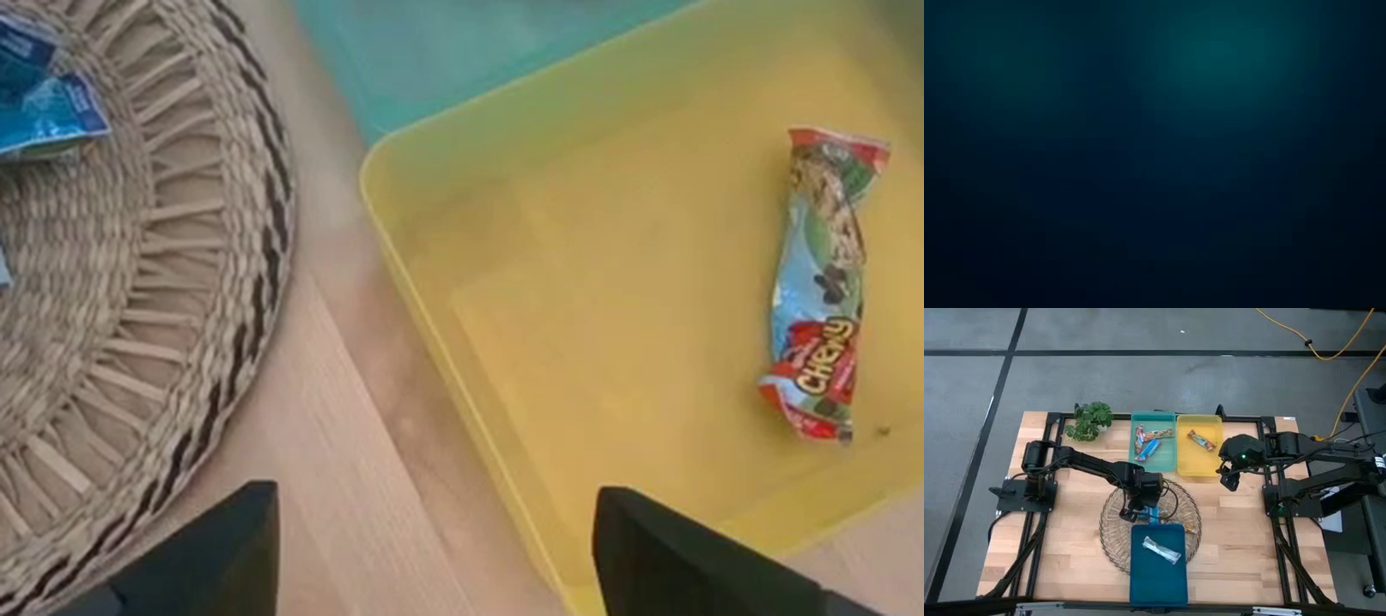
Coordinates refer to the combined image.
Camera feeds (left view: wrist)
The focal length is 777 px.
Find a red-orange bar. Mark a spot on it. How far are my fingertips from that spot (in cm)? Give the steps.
Where the fingertips would meet: pixel (445, 522), depth ~ 10.9 cm
Red-orange bar: pixel (818, 285), depth ~ 30.2 cm
Ahead = object depth - fingertip depth = 30.2 - 10.9 = 19.3 cm
Right of the fingertips ~ 16.5 cm
Down from the fingertips ~ -5.9 cm
Straight-line distance = sqrt(ahead**2 + right**2 + down**2) = sqrt(19.3**2 + 16.5**2 + (-5.9)**2) = 26.1 cm
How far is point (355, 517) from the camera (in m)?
0.310
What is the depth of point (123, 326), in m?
0.327
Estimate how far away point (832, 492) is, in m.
0.298
